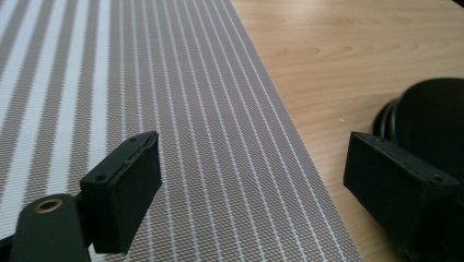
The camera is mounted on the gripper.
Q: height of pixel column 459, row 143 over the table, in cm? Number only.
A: 3.2
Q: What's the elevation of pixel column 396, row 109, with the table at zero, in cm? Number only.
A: 4.5
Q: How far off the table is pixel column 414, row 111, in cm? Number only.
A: 4.1
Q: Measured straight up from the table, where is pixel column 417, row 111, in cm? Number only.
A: 4.0
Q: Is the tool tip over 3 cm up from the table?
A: Yep
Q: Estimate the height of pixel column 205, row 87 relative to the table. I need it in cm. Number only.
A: 0.0
